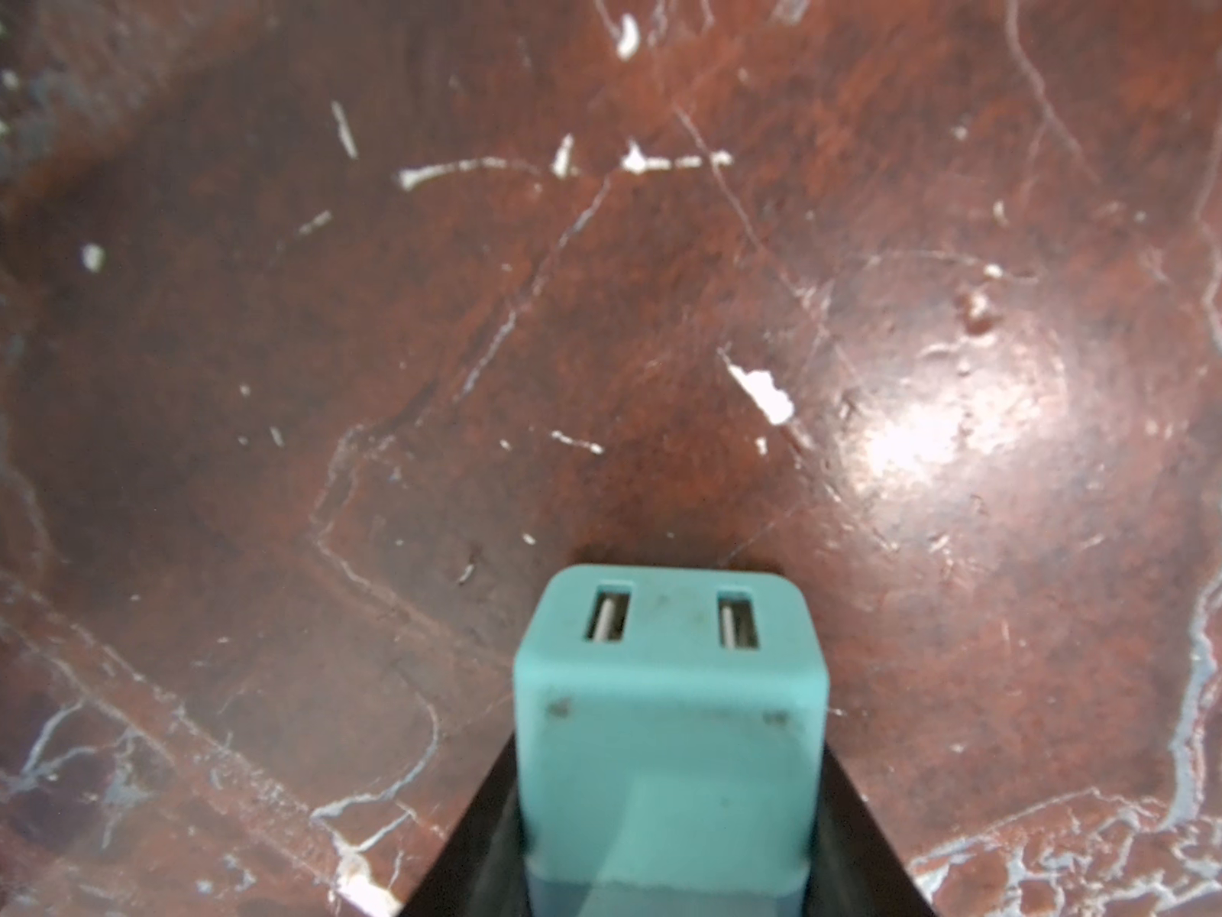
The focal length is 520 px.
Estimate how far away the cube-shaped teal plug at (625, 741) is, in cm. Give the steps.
True size ≈ 3.9 cm
Opposite edges: (516, 741), (822, 741)
Size in the image = 822 − 516 = 306 px
Distance from the camera = focal length × true size ÷ size in the image = 520 × 3.9 ÷ 306 = 6.6 cm
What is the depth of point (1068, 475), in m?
0.077
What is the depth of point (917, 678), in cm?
9.1
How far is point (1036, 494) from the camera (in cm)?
7.8
